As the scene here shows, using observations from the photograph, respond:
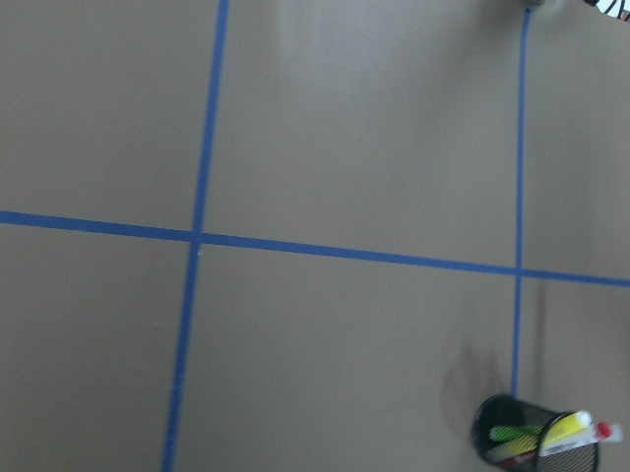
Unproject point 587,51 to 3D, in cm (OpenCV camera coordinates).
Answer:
(39.5, -27.1, 66.0)

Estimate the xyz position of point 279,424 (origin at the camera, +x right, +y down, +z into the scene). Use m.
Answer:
(-0.035, 0.184, 0.450)

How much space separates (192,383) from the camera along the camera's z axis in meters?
0.423

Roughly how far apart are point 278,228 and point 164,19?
0.229 metres

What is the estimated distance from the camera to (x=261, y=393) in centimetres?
44.6

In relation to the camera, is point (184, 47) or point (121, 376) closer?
point (121, 376)

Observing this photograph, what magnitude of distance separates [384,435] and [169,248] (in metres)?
0.299

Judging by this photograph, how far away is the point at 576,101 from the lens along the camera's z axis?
2.112 feet

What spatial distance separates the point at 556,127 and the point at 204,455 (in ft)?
1.951

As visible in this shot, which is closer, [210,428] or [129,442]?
[129,442]

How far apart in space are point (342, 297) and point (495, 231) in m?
0.226

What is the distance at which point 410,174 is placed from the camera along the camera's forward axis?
53.0cm

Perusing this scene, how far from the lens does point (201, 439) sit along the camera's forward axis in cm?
42.2

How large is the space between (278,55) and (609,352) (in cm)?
58.9

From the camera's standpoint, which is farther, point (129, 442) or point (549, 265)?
point (549, 265)

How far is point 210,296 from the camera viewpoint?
435 millimetres

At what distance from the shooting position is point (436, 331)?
52.6cm

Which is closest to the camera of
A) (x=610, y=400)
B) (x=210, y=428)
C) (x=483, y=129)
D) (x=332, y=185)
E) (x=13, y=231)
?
(x=13, y=231)

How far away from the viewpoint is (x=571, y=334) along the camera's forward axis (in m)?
0.606

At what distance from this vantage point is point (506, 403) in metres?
0.544

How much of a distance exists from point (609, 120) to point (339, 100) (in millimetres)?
438

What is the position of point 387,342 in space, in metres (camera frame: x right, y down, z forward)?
(0.079, 0.115, 0.502)

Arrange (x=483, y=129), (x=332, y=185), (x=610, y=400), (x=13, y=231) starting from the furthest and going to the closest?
(x=610, y=400) → (x=483, y=129) → (x=332, y=185) → (x=13, y=231)
